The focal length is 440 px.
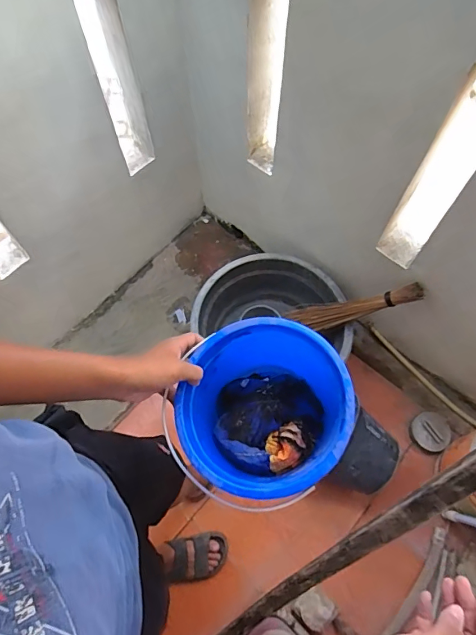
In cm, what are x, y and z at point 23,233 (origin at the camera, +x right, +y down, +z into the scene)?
(-60.9, -24.0, 124.2)

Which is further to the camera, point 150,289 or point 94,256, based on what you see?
point 150,289

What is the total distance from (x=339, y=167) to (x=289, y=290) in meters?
0.482

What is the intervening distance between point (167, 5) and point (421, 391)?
146.9 cm

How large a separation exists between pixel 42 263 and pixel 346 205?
0.931 m

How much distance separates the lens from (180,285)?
6.029 ft

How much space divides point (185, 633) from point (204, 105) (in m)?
1.623

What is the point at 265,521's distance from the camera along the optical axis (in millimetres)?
1524

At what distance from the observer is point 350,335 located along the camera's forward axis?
1490mm

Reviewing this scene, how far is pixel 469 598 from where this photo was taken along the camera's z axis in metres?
0.462

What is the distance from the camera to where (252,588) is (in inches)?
56.79

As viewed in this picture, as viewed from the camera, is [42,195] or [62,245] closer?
[42,195]

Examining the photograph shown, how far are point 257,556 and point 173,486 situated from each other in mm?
749

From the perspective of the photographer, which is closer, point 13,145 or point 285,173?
point 13,145

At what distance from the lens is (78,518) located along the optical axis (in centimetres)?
36.3

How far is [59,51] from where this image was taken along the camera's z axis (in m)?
1.025

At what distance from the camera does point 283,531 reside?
4.926 feet

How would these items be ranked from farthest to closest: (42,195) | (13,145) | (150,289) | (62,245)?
1. (150,289)
2. (62,245)
3. (42,195)
4. (13,145)

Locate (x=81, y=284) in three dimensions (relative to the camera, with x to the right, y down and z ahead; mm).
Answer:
(-530, -113, 1497)

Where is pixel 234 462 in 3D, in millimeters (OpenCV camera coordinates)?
(-6, 211, 663)

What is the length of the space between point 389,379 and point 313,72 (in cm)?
107.8

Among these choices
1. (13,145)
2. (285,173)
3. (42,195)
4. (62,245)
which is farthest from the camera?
(285,173)

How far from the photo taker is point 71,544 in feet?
1.079
